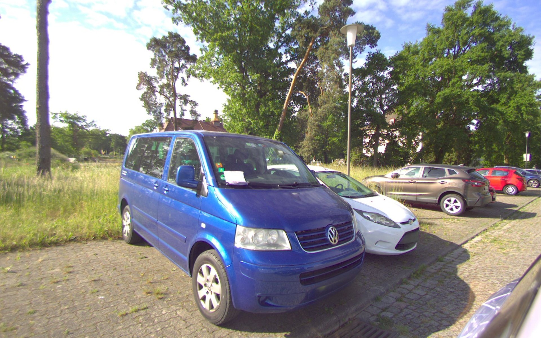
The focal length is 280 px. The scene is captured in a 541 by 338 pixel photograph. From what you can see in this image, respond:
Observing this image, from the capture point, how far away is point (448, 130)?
42.3 metres

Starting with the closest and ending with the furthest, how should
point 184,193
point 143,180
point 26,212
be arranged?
point 184,193 < point 143,180 < point 26,212

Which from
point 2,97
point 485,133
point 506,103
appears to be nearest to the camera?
point 2,97

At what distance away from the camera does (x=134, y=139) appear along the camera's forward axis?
5.35 meters

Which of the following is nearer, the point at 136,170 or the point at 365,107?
the point at 136,170

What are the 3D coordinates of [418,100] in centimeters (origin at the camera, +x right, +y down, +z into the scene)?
(2576, -1062, 4752)

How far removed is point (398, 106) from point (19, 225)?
48.6 m

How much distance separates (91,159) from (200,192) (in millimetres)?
12454

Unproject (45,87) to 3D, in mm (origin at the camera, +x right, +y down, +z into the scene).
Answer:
(-9351, -3196, 11837)

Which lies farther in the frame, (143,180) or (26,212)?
(26,212)

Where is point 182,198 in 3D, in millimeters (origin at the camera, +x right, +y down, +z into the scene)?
(-986, 366, 3262)

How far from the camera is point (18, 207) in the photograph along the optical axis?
5.89 meters

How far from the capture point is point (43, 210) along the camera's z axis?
5755 mm

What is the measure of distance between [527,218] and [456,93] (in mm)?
39097

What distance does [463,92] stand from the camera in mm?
40110

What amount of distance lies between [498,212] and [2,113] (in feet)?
151

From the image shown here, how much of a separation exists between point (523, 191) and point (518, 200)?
6.60 meters

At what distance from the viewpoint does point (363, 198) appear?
16.0ft

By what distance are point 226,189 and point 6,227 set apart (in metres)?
4.74

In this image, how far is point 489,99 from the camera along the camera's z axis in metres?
47.2

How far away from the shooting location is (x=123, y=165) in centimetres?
546

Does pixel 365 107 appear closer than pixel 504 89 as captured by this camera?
Yes

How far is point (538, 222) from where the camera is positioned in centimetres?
769
